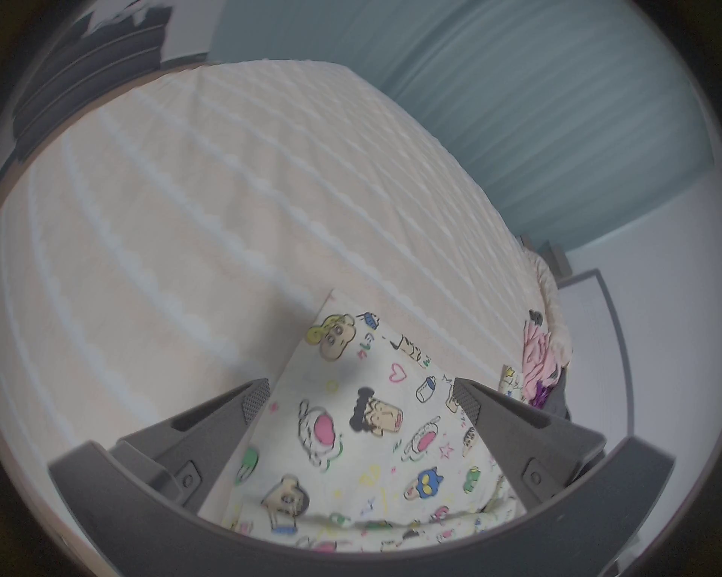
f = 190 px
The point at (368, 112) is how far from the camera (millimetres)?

The camera is 447 millimetres from the point at (368, 112).

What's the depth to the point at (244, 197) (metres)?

Maybe 0.179 metres.

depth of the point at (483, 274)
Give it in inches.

Looks like 17.2 inches.

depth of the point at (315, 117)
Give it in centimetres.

30.1 centimetres from the camera.

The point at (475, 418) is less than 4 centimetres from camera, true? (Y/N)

N

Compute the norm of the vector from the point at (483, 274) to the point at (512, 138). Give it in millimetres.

roughly 1067 millimetres

